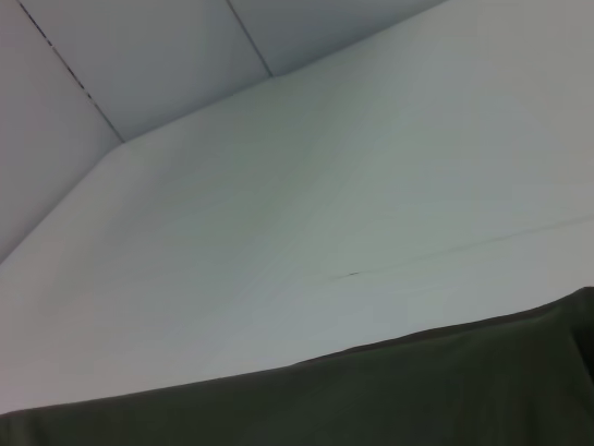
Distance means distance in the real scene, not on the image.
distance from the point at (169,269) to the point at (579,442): 47 centimetres
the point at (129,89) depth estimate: 121 centimetres
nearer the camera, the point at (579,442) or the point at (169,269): The point at (579,442)
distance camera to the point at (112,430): 49 centimetres
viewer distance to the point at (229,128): 99 centimetres
